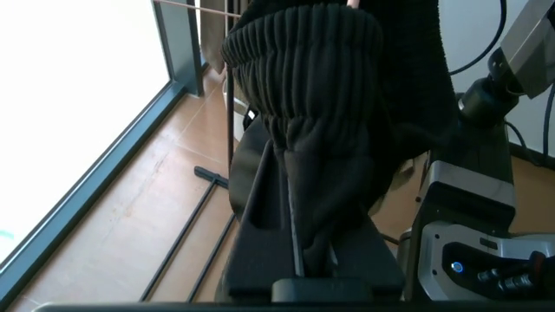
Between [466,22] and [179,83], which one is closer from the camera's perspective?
[466,22]

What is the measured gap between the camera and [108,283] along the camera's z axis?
1110mm

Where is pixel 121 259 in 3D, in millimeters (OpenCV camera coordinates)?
(-636, 429, 1161)

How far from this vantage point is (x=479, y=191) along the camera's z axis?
19.61 inches

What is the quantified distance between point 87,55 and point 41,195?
0.625m

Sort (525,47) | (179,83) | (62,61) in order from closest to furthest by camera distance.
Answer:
(525,47) < (62,61) < (179,83)

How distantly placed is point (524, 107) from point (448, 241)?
1.446 metres

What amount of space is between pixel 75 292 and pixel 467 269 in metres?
1.310

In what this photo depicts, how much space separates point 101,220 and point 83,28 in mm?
798

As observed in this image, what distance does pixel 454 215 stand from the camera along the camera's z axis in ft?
1.659

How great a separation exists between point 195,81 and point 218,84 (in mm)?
211

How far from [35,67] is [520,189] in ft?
7.492

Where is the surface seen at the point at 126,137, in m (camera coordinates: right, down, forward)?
(-0.753, -0.100, 1.421)

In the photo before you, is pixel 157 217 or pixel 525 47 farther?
pixel 157 217

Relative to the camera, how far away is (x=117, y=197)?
4.259ft

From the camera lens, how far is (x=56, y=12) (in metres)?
0.954

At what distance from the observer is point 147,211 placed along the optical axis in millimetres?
1276

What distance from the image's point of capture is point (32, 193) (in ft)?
3.746

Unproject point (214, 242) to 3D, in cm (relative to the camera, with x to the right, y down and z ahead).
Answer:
(-26.2, 37.7, 123.7)

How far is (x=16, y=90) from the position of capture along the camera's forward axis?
3.098 feet

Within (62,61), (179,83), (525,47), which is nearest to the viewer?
(525,47)

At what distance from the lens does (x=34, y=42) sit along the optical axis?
0.933 metres

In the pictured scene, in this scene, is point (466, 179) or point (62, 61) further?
point (62, 61)
